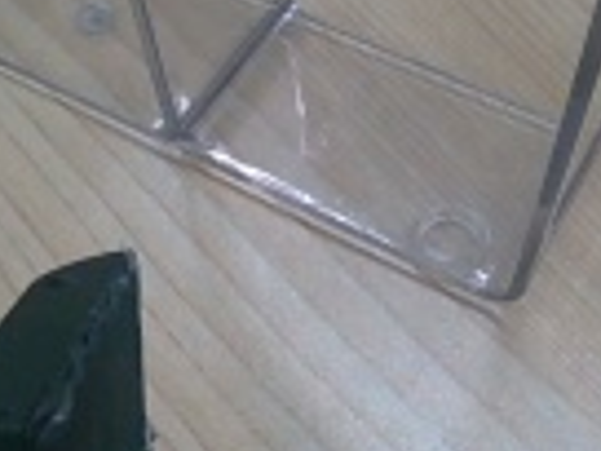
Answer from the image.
(1) How far off is the spot at pixel (483,426) from whoever took this picture in mm? Format: JSON
Solution: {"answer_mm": 179}
(2) I want to know how far the spot at pixel (37,249) is from the camera. In mm, please. Format: JSON
Solution: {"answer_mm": 204}
(3) Camera-to-spot at pixel (68,382) range in mm? Format: JSON
Solution: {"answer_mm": 76}
